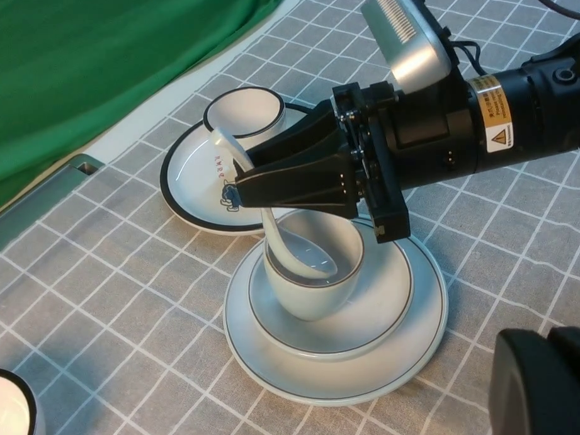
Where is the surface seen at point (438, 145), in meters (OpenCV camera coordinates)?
(0.085, -0.041, 0.323)

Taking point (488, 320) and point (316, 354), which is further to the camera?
point (488, 320)

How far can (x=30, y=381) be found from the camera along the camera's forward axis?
0.477 meters

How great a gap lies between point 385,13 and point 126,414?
347 mm

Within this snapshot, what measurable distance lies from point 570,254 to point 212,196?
340 millimetres

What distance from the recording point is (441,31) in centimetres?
26.5

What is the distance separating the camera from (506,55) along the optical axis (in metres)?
0.676

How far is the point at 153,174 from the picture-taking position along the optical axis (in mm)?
627

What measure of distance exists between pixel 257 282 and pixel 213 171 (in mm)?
195

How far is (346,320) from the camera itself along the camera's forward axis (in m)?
0.454

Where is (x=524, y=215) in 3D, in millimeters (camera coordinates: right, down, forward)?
(215, -2, 513)

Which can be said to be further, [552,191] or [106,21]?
[106,21]

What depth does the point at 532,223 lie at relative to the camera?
505 millimetres

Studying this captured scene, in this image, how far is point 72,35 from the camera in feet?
2.064

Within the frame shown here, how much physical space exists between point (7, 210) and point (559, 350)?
62.7 centimetres

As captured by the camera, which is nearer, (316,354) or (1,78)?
(316,354)

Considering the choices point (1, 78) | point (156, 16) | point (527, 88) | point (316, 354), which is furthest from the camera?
point (156, 16)

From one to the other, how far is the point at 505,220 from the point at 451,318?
118 millimetres

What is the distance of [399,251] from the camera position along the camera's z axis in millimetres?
443

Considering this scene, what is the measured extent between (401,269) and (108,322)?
0.850ft

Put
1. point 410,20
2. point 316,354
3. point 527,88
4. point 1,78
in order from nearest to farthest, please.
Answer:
point 410,20, point 527,88, point 316,354, point 1,78

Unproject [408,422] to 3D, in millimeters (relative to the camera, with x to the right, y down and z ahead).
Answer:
(85, 147, 404)

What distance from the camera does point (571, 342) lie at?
103 millimetres
